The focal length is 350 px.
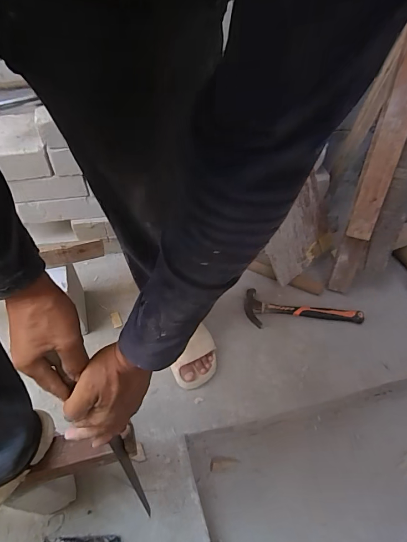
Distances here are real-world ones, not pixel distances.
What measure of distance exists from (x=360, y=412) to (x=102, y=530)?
698 millimetres

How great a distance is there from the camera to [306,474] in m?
0.830

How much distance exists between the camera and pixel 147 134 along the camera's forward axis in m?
0.484

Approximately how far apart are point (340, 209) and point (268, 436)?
0.792 m

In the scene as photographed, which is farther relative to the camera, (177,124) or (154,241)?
(154,241)

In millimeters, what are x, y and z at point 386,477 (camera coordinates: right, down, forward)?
(461, 526, 851)

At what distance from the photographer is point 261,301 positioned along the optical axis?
1054 millimetres

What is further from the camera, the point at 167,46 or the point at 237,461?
the point at 237,461

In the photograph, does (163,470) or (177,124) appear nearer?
(177,124)

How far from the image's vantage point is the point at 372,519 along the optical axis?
2.588ft

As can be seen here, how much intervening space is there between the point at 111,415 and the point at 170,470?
46.8cm

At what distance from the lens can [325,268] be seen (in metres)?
1.152

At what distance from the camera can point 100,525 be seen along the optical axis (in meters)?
0.670

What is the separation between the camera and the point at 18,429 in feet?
1.494

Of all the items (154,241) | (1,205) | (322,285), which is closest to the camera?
(1,205)

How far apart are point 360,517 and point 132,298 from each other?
84.4cm

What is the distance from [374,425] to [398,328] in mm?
284

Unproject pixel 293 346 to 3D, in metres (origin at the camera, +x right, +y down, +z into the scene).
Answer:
(0.249, 0.216, 0.965)

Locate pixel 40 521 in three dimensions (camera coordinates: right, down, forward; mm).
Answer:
(-341, 525, 675)

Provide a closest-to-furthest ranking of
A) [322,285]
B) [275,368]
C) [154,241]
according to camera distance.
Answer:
1. [154,241]
2. [275,368]
3. [322,285]

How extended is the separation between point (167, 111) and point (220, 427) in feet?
2.213

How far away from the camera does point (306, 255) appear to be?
1106 mm

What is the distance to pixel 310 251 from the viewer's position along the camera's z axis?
1.111 m
